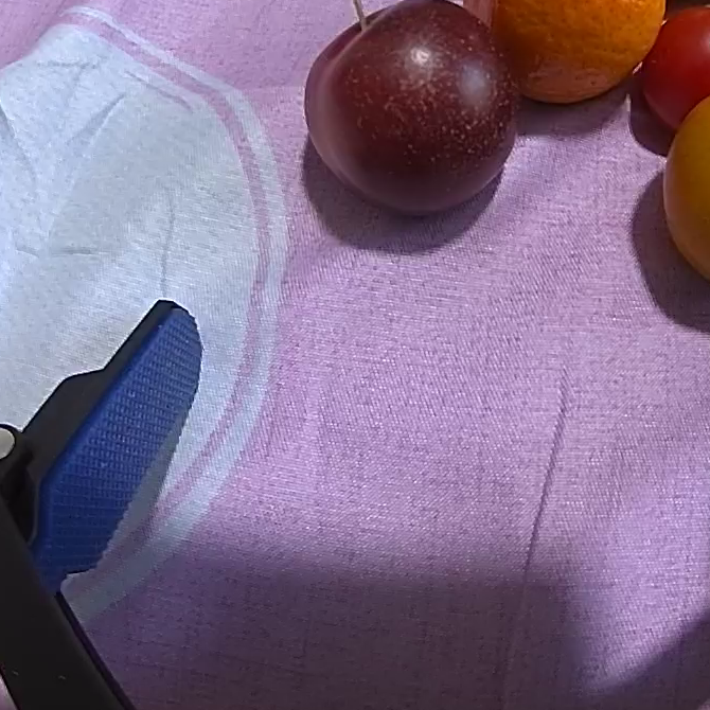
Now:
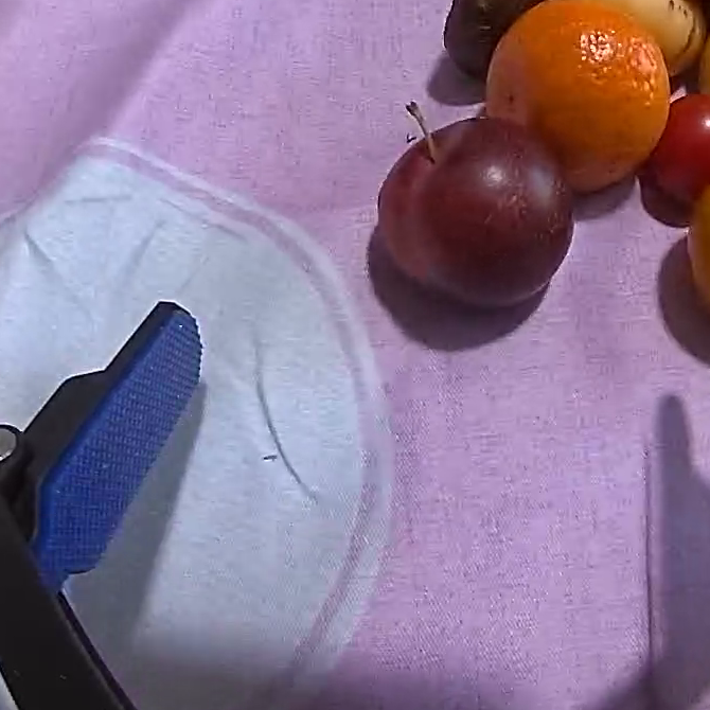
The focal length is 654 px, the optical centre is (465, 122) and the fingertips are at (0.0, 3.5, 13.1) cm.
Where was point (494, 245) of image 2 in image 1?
[395, 134]
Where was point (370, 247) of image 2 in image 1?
[310, 132]
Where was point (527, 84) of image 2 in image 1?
out of view
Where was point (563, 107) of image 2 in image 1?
out of view
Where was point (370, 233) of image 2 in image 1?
[304, 113]
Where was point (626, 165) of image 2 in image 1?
[604, 76]
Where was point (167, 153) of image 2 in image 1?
[143, 27]
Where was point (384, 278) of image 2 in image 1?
[310, 163]
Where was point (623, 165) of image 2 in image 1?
[599, 75]
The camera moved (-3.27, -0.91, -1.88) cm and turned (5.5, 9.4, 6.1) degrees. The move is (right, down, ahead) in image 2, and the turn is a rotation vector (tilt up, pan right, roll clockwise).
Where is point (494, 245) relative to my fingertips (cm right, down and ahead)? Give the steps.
Same point in image 1: (395, 134)
Lens distortion: small
With the camera's turn undone = (395, 134) rotated by (-5.5, -9.4, -6.1) degrees = (288, 212)
Parallax in x = 288 - 494 = -206 px
Pixels from centre = 288 - 465 = -177 px
Depth = (focal length · move right - pixels from centre · move ahead) / parallax = (654 · (-3.27) - (-177) · (-1.88)) / (-206) = (-2138.58 - 332.76) / (-206) = -2471.34 / (-206) = 12.0 cm
Right of the camera = (x - centre x) · depth / focal length = (494 - 465) · 12.0 / 654 = 0.5 cm
Down from the camera = (y - centre y) · depth / focal length = (245 - 122) · 12.0 / 654 = 2.3 cm
Offset = (right, down, depth) - fingertips = (0.5, 2.3, 12.0) - (0.0, 3.5, 13.1) = (0.5, -1.2, -1.1) cm
Would the fingertips close on that exact spot? maybe
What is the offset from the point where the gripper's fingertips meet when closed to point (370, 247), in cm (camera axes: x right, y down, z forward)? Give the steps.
Same point in image 1: (310, 132)
Lens distortion: small
With the camera's turn undone = (310, 132) rotated by (-5.5, -9.4, -6.1) degrees = (195, 221)
Parallax in x = 195 - 370 = -175 px
Pixels from centre = 195 - 465 = -270 px
Depth = (focal length · move right - pixels from centre · move ahead) / parallax = (654 · (-3.27) - (-270) · (-1.88)) / (-175) = (-2138.58 - 507.6) / (-175) = -2646.18 / (-175) = 15.1 cm
Right of the camera ≈ -2.3 cm
Down from the camera ≈ 3.0 cm
Offset = (right, down, depth) - fingertips = (-2.3, 3.0, 15.1) - (0.0, 3.5, 13.1) = (-2.3, -0.5, 2.0) cm
Would the fingertips close on that exact spot? no
